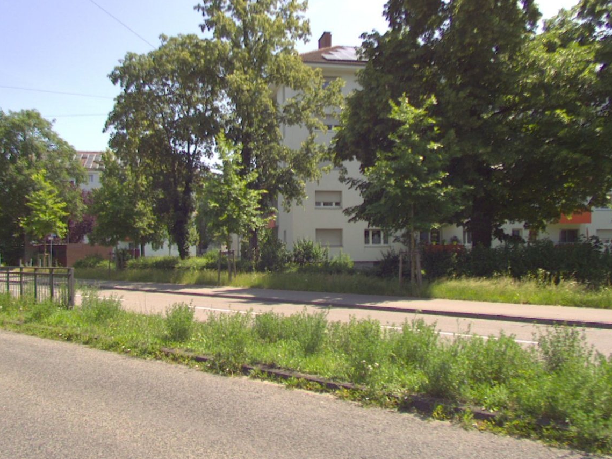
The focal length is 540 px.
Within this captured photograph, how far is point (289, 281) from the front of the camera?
20.2 meters

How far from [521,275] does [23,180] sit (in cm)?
3783

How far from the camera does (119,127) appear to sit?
31.6 meters

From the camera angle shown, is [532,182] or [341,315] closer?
[341,315]

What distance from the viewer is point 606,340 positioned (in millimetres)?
9437

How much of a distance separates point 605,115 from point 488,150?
13.7ft

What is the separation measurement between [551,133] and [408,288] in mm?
7781

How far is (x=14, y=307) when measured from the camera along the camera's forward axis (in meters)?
11.3

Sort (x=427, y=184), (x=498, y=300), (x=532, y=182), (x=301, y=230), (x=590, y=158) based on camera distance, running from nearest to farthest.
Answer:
1. (x=498, y=300)
2. (x=427, y=184)
3. (x=590, y=158)
4. (x=532, y=182)
5. (x=301, y=230)

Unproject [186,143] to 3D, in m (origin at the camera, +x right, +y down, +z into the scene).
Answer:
(-7.02, -4.91, 30.95)

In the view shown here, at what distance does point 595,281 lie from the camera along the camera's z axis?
1738cm

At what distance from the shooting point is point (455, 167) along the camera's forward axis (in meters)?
20.1

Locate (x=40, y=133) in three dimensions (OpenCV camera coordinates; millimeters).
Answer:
(-23551, -8260, 45300)

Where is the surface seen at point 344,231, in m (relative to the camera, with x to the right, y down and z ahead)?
(2.64, 0.16, 38.28)

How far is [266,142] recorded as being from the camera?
27544 mm

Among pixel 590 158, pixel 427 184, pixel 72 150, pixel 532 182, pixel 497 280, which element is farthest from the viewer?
pixel 72 150

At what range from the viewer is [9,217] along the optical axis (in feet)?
143

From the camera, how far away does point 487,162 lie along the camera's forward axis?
2018 cm

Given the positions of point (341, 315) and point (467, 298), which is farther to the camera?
point (467, 298)

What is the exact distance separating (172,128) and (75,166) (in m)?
22.7

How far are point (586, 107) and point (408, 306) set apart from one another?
9.22 meters

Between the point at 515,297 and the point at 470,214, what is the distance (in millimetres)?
8425

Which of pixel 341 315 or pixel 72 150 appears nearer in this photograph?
pixel 341 315
